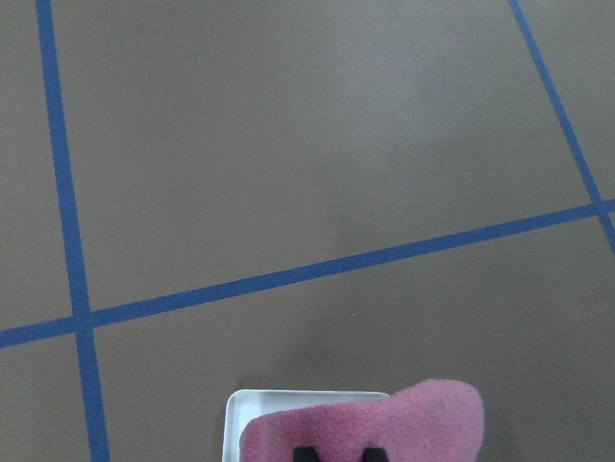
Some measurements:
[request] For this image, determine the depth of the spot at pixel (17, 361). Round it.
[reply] The camera is 0.26 m from the spot at pixel (17, 361).
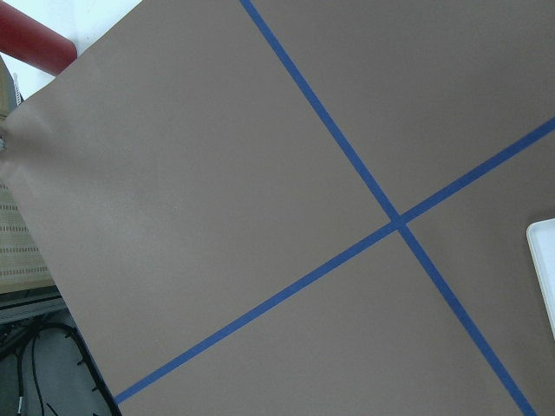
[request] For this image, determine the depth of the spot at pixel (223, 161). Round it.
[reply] The camera is 0.47 m from the spot at pixel (223, 161).
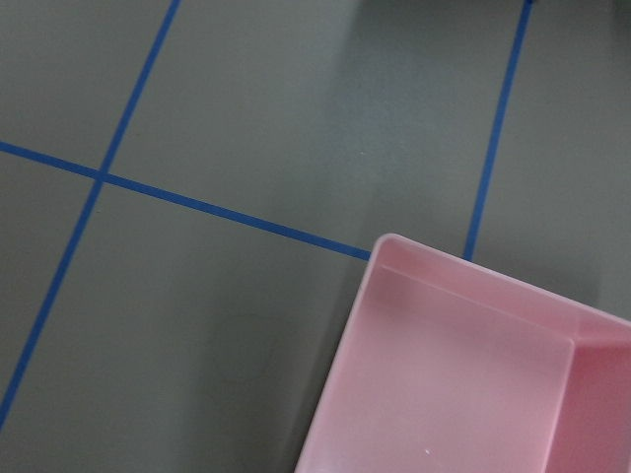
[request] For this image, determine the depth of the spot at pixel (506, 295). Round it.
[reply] The camera is 0.42 m from the spot at pixel (506, 295).
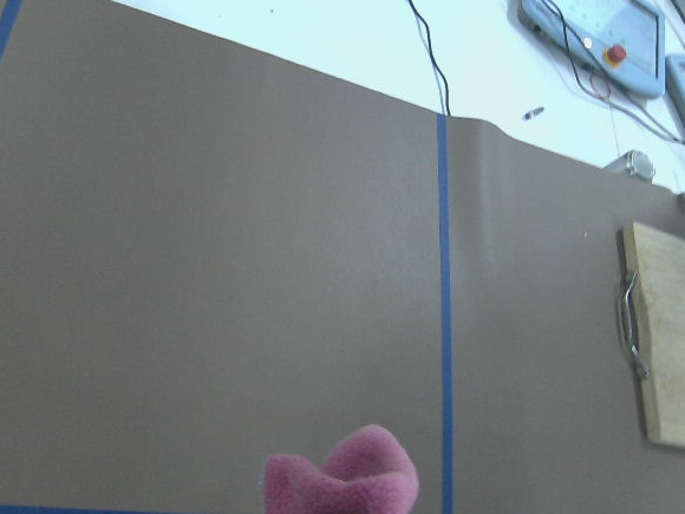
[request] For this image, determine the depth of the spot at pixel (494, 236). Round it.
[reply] The camera is 0.56 m from the spot at pixel (494, 236).
